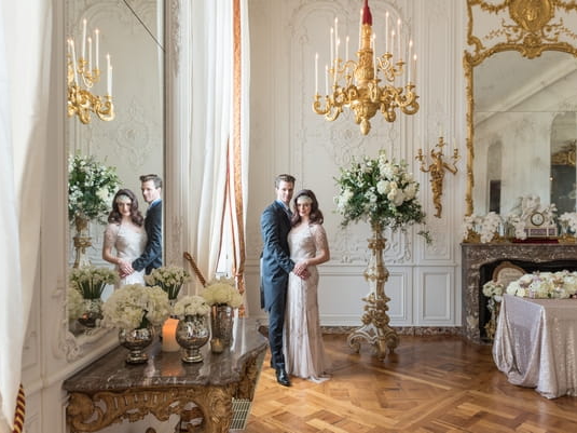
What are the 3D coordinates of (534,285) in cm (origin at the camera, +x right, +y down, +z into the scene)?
(236, 66, 445)

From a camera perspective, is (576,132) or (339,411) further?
(576,132)

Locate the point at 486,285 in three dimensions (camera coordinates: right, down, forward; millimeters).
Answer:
(2424, 843, 5673)

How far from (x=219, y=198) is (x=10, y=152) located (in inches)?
110

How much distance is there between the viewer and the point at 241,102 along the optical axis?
15.8ft

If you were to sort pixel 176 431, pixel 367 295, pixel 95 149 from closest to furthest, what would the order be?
pixel 95 149
pixel 176 431
pixel 367 295

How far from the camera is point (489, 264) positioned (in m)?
6.15

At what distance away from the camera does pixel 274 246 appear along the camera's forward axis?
14.8 feet

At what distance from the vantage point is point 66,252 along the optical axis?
5.74 feet

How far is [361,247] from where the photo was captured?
6441mm

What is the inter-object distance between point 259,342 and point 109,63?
5.03ft

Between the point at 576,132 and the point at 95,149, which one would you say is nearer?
the point at 95,149

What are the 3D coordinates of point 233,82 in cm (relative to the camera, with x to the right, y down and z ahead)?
(-54, -131, 458)

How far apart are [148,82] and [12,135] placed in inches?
65.4

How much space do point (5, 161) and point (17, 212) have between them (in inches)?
5.2

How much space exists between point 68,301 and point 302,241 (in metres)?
2.94

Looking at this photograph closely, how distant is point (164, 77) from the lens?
309 centimetres

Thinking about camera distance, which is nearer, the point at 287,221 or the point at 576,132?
the point at 287,221

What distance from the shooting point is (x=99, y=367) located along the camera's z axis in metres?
1.93

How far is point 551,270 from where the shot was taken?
6.15 metres

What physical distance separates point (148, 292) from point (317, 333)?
284 cm

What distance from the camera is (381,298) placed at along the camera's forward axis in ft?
17.7

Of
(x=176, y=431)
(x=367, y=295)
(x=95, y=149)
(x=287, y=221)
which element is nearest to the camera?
(x=95, y=149)
